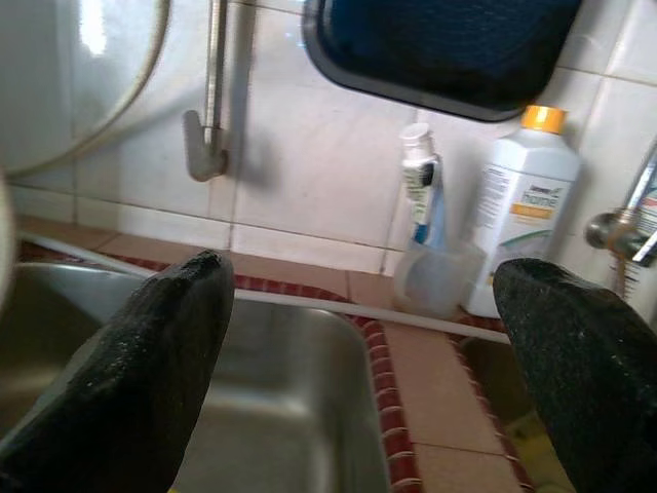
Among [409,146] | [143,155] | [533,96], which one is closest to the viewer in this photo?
[409,146]

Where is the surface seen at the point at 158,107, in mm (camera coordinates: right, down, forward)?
(-190, -147, 459)

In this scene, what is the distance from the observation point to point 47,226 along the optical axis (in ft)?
1.569

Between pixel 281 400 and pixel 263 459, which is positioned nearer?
pixel 263 459

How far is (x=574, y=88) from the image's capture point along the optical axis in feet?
1.507

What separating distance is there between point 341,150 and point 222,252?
0.188m

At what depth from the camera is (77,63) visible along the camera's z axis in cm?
44.7

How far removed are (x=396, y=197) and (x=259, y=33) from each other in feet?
0.775

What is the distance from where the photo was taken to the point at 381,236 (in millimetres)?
509

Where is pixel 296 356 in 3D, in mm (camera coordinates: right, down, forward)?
(-35, 126, 442)

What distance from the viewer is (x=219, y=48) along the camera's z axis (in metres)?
0.414

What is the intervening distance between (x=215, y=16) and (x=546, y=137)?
1.148 ft

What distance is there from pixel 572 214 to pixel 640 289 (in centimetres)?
10.9

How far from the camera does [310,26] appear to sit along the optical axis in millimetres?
416

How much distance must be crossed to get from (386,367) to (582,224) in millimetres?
331

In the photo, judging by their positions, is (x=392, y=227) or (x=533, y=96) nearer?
(x=533, y=96)

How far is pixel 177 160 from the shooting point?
1.564ft

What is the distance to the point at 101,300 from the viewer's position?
43.1 cm

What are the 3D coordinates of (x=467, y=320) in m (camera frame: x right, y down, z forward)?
(0.147, 0.087, 0.440)

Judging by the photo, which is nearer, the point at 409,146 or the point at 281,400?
the point at 409,146

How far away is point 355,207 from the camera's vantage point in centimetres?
49.8

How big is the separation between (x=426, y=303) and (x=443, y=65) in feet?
0.778

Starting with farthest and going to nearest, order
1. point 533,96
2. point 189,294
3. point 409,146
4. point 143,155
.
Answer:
point 143,155 → point 533,96 → point 409,146 → point 189,294
